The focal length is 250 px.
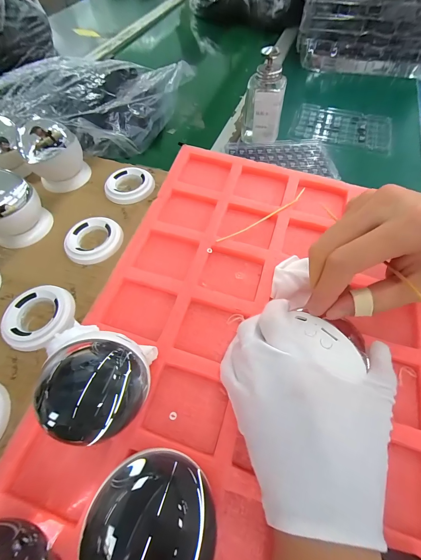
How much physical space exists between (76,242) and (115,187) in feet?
0.36

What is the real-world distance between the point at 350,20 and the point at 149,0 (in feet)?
2.60

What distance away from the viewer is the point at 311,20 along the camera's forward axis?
1.768 feet

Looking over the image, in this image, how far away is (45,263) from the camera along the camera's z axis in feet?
1.02

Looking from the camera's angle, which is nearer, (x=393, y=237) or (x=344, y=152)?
(x=393, y=237)

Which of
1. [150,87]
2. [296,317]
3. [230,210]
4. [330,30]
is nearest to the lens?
[296,317]

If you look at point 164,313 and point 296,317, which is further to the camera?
point 164,313

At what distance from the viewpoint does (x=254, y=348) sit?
0.18 meters

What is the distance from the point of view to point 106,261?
30.4 centimetres

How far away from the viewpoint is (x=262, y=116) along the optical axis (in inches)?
15.49

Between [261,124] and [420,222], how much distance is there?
1.142 ft

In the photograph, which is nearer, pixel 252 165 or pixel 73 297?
pixel 73 297

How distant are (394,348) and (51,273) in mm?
380

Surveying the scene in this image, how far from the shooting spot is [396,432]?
20.1 centimetres

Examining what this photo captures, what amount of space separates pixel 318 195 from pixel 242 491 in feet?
1.11

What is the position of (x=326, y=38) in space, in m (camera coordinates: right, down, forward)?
(0.258, -0.541, 0.554)

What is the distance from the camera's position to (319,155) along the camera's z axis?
0.41m

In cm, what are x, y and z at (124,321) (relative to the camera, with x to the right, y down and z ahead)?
(-8.6, 4.2, 24.8)

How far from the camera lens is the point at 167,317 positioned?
0.26m

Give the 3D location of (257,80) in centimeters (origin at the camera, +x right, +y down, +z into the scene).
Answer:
(6.9, -29.3, 36.4)

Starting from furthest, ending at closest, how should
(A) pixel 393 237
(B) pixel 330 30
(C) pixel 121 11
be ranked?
(C) pixel 121 11 → (B) pixel 330 30 → (A) pixel 393 237

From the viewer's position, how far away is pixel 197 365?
0.23m

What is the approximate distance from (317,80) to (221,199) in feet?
1.72
